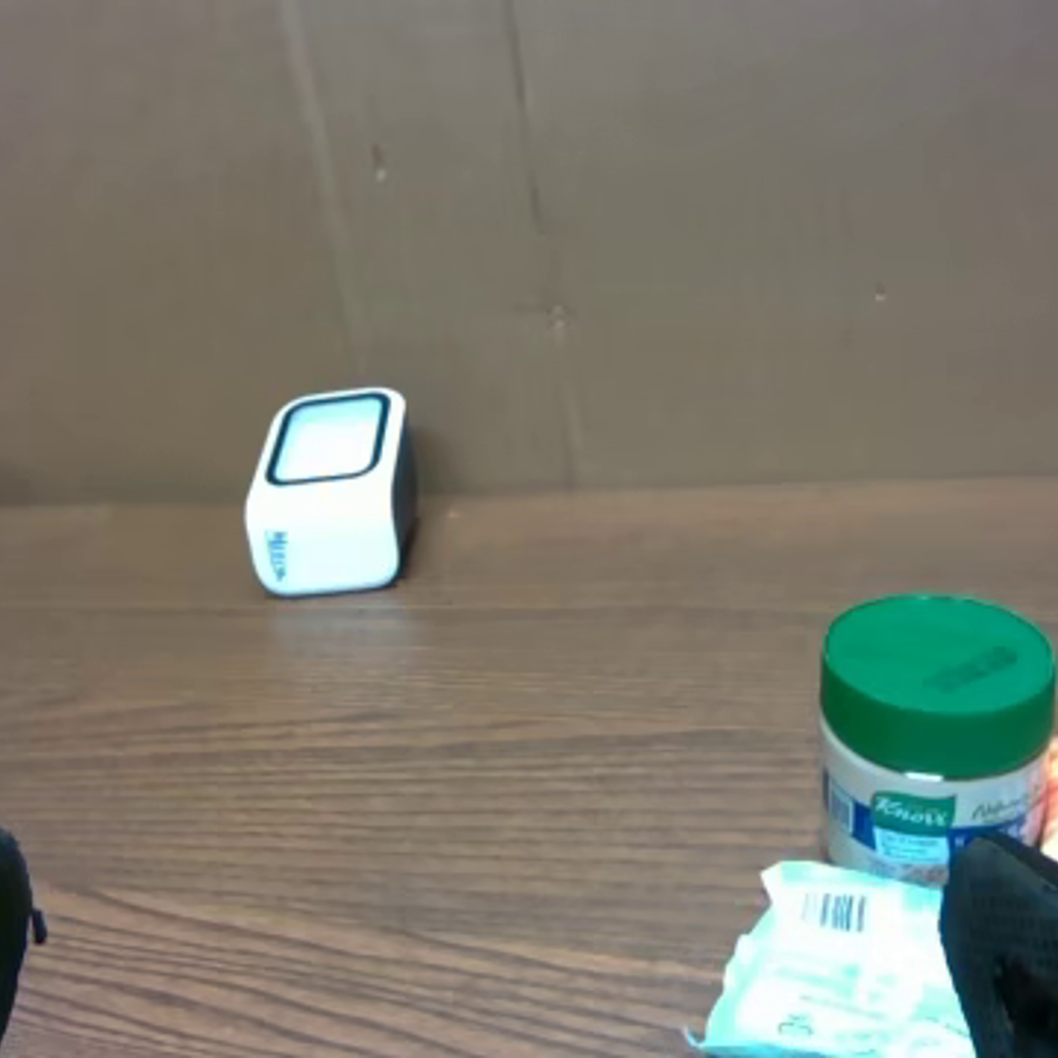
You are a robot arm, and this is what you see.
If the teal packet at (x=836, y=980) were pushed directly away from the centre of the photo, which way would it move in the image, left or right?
right
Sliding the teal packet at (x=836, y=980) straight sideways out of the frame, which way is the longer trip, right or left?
left
